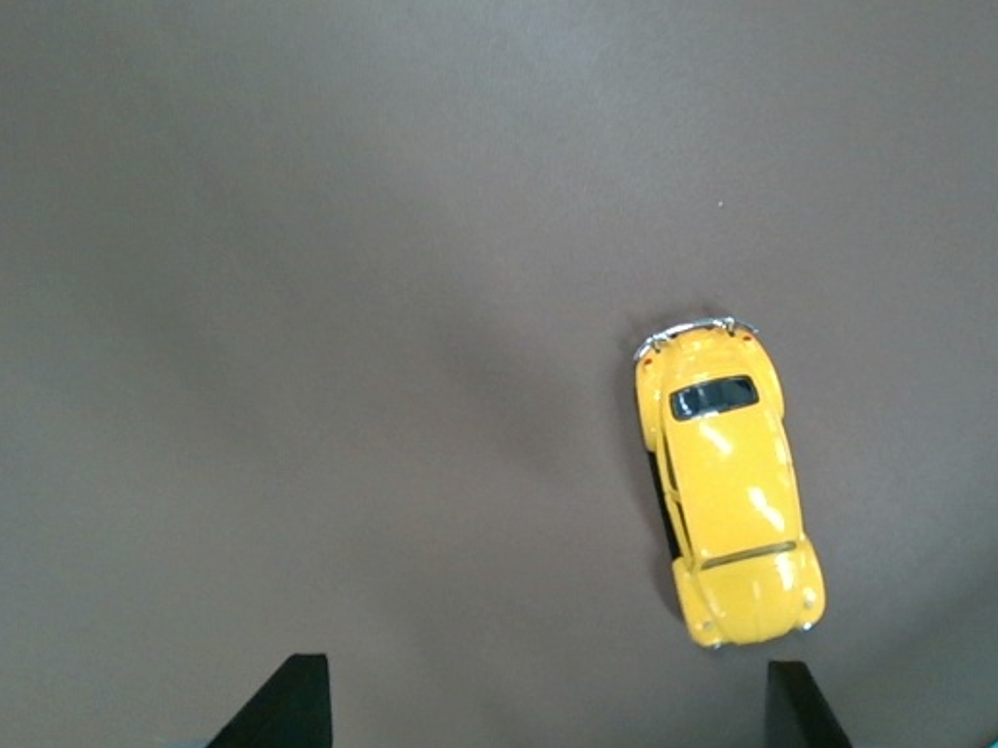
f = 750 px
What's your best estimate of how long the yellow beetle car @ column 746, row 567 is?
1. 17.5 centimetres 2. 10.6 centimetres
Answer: 2
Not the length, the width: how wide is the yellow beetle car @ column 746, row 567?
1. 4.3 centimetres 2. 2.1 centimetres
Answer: 1
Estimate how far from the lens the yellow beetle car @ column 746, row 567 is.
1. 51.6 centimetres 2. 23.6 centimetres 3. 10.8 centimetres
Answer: 2
